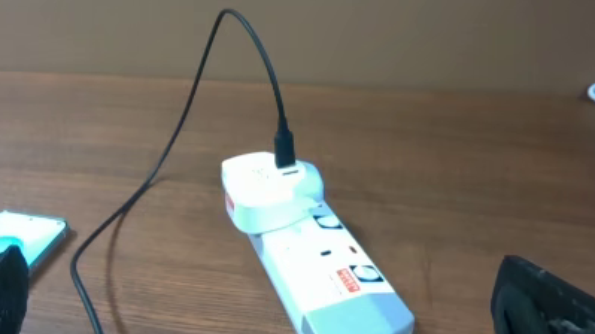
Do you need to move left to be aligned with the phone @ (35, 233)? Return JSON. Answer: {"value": true}
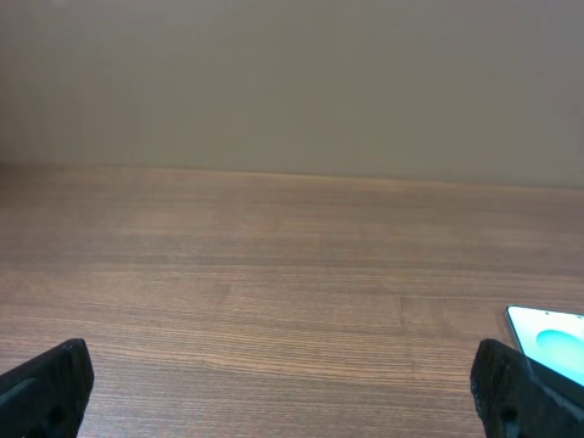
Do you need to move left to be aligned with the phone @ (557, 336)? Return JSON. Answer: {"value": false}
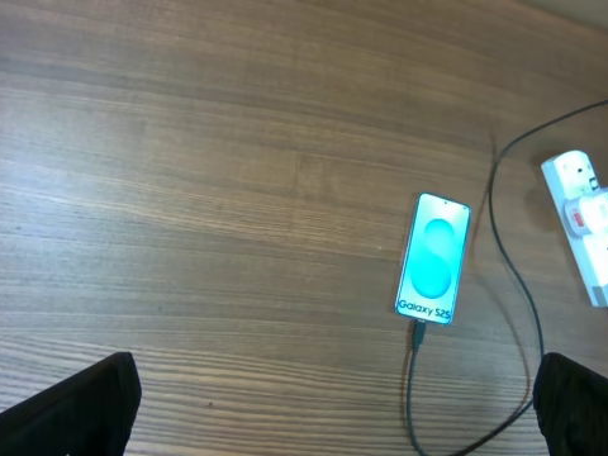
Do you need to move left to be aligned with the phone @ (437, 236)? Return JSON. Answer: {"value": false}
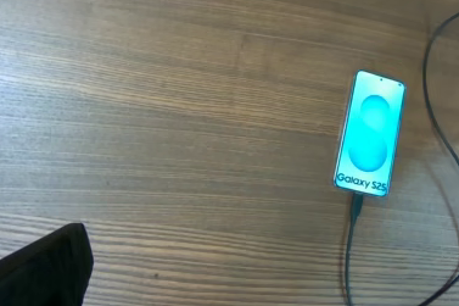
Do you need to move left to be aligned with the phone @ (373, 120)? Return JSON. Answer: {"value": false}
